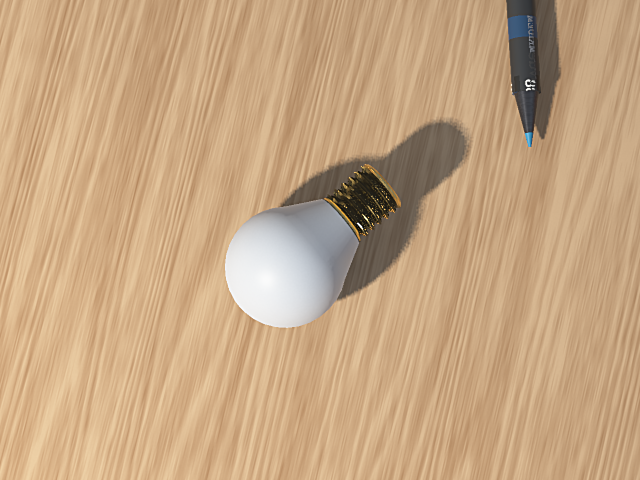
the depth at the bulb seen at (304, 251)?
1.2 m
What depth would a depth sensor at the camera report for the point at (250, 7)?
1.3 m
Work out how far the point at (271, 223) is from the camera's viewpoint.
1.2 m
Could you check if the point at (155, 445) is closer to the camera than 2.9 m? Return a boolean.
True
How far away from the viewer does the point at (281, 319) sit?
1.2 m
Tell me the distance between the camera and the point at (627, 449).
1.3 m
